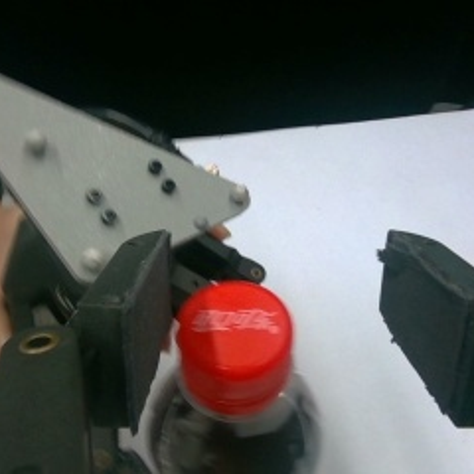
the cap width (real) ... 30 millimetres
